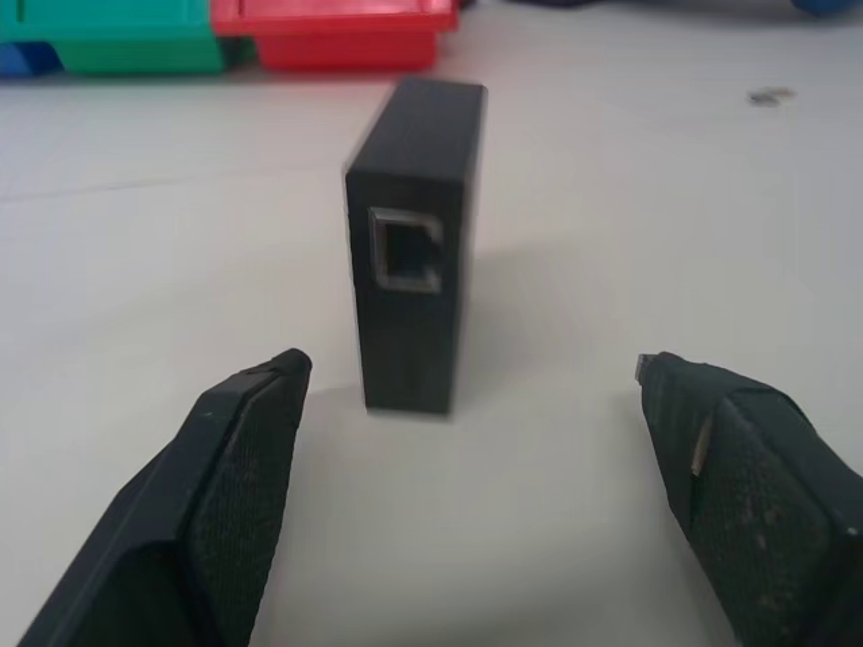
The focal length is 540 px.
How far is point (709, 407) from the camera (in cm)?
7.4
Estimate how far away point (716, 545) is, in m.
0.07
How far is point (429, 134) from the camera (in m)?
0.09
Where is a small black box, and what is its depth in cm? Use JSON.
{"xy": [414, 297], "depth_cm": 9.5}
